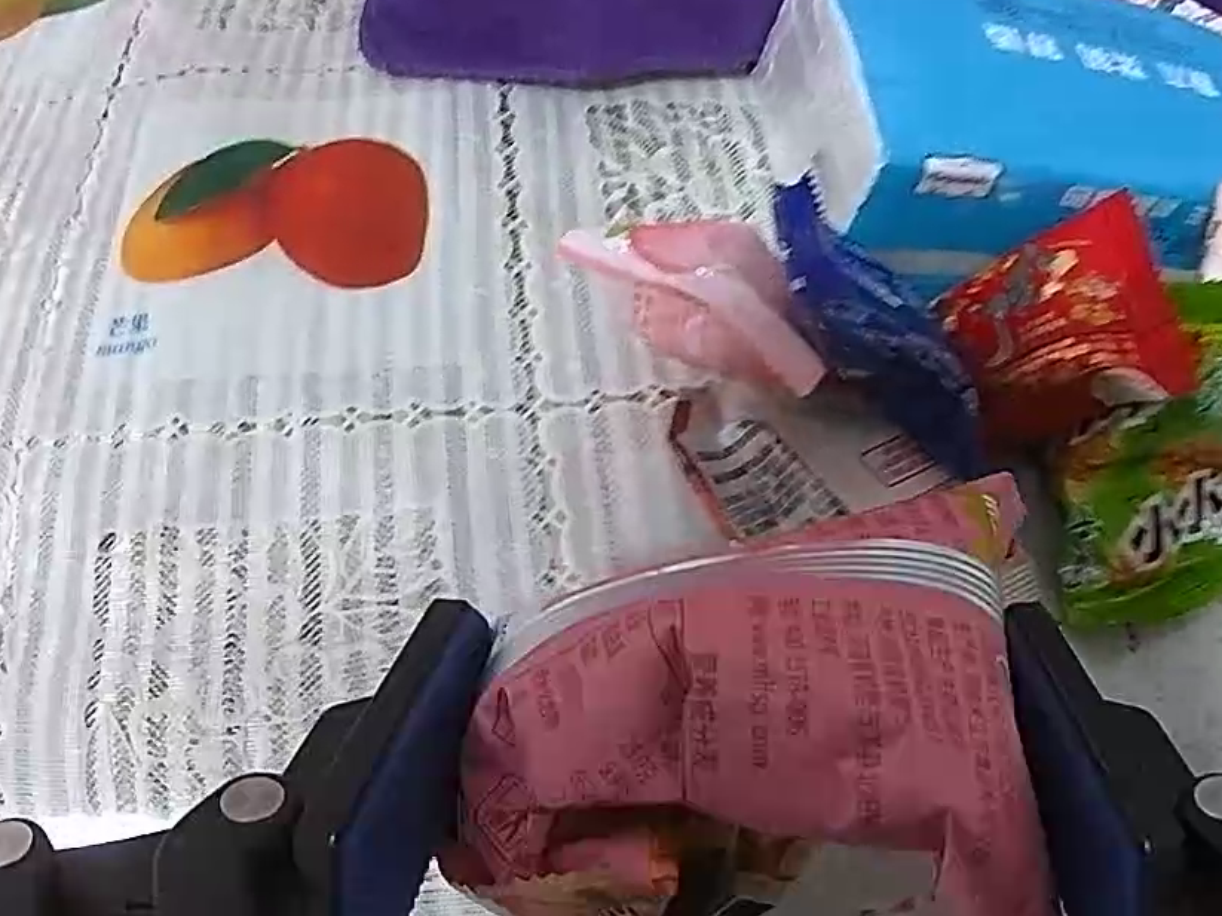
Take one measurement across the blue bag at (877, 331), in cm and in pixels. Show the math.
Actual span ≈ 2.2 cm
Endpoints: (834, 372), (918, 294)
Span in the image = sqrt((918 - 834)^2 + (372 - 294)^2) = 115 px
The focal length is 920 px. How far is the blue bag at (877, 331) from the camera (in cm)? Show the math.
Distance from the camera = focal length * actual span / span in the image = 920 * 2.2 / 115 = 17.6 cm
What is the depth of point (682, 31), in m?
0.247
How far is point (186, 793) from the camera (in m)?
0.133
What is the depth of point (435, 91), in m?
0.243
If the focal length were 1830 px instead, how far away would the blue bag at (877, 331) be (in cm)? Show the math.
Distance from the camera = focal length * actual span / span in the image = 1830 * 2.2 / 115 = 35.0 cm
